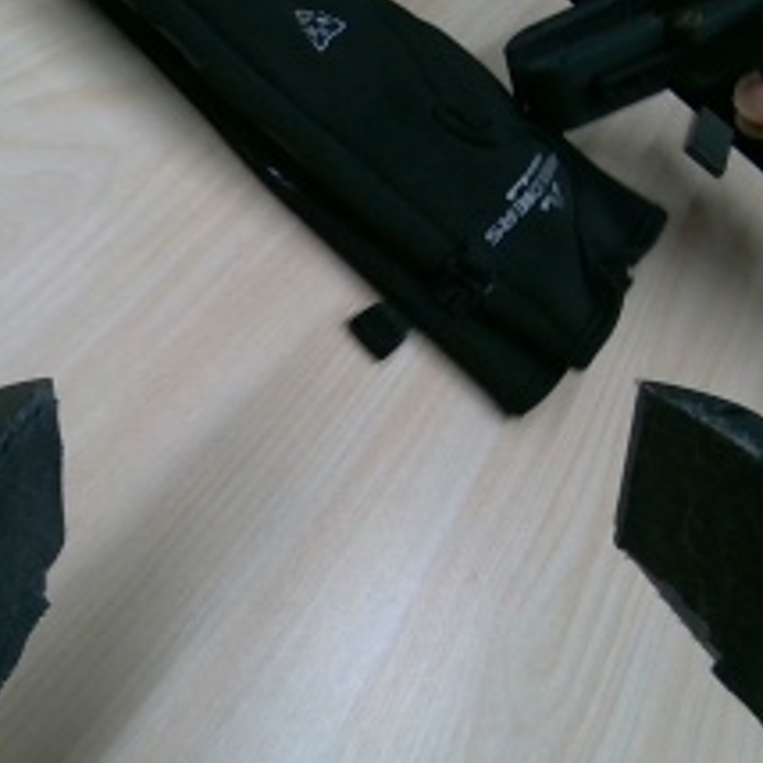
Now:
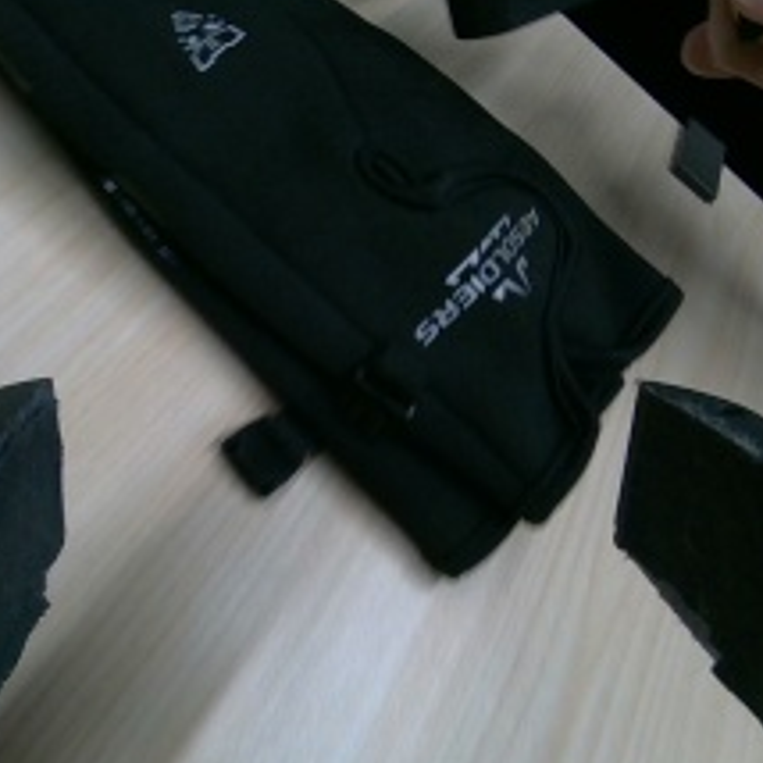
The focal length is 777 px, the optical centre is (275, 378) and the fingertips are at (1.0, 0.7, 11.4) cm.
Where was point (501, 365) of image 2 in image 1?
[549, 256]
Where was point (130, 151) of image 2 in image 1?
[272, 109]
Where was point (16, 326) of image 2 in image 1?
[188, 243]
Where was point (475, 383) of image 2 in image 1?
[532, 269]
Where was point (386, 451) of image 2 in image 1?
[466, 323]
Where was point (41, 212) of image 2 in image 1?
[199, 163]
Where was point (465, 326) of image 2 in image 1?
[521, 229]
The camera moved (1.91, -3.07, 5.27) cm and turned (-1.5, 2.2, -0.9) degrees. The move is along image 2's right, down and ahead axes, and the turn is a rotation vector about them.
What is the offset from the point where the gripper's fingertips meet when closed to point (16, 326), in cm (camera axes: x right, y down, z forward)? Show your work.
In image 1: (188, 243)
Lens distortion: small
With the camera's turn undone = (188, 243) rotated by (1.5, -2.2, 0.9) degrees = (159, 220)
Disparity in x = 159 - 16 = 143 px
Pixels from centre = 159 - 275 = -116 px
Depth = (focal length * move right - pixels from centre * move ahead) / disparity = (777 * 1.91 - (-116) * 5.27) / 143 = (1484.07 - (-611.32)) / 143 = 2095.39 / 143 = 14.7 cm
Right of the camera = (x - centre x) * depth / focal length = (16 - 275) * 14.7 / 777 = -4.9 cm
Down from the camera = (y - centre y) * depth / focal length = (326 - 378) * 14.7 / 777 = -1.0 cm
From the fingertips = (right, down, depth) - fingertips = (-4.9, -1.0, 14.7) - (1.0, 0.7, 11.4) = (-5.9, -1.7, 3.3) cm
Would the fingertips close on that exact spot? no
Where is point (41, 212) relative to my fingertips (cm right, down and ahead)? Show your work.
In image 1: (199, 163)
Lens distortion: small
With the camera's turn undone = (199, 163) rotated by (1.5, -2.2, 0.9) degrees = (172, 139)
Disparity in x = 172 - 41 = 131 px
Pixels from centre = 172 - 275 = -103 px
Depth = (focal length * move right - pixels from centre * move ahead) / disparity = (777 * 1.91 - (-103) * 5.27) / 131 = (1484.07 - (-542.81)) / 131 = 2026.88 / 131 = 15.5 cm
Right of the camera = (x - centre x) * depth / focal length = (41 - 275) * 15.5 / 777 = -4.7 cm
Down from the camera = (y - centre y) * depth / focal length = (212 - 378) * 15.5 / 777 = -3.3 cm
From the fingertips = (right, down, depth) - fingertips = (-4.7, -3.3, 15.5) - (1.0, 0.7, 11.4) = (-5.7, -4.0, 4.1) cm
Would the fingertips close on that exact spot? no
